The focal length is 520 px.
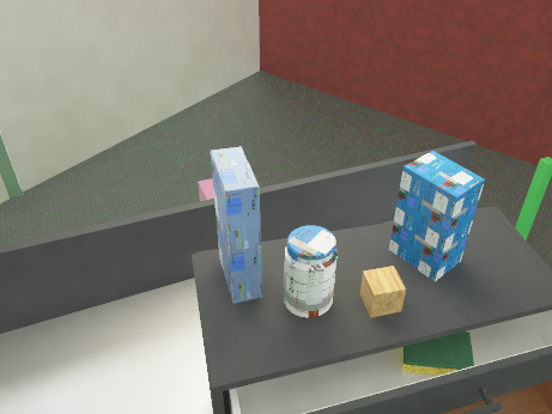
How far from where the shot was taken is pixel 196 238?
3.861 feet

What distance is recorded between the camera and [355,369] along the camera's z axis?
71.4 centimetres

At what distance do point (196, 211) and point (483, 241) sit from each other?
0.598 metres

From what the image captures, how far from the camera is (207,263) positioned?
76.0cm

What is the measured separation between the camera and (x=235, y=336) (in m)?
0.660

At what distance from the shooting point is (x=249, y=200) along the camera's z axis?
60.4 centimetres

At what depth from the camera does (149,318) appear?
3.783 feet

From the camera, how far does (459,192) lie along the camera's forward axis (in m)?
0.635

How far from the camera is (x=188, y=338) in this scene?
1111 mm

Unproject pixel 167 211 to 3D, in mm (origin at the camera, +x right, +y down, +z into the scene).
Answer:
(-214, 8, 1121)

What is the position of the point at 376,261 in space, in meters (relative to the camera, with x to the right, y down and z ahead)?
(0.148, 0.080, 0.758)

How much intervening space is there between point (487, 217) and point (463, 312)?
230 mm

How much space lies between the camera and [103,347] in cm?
110.0

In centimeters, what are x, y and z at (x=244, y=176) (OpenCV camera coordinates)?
(-3.3, -3.5, 61.0)

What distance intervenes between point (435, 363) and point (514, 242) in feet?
0.817

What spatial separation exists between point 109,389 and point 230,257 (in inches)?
20.65
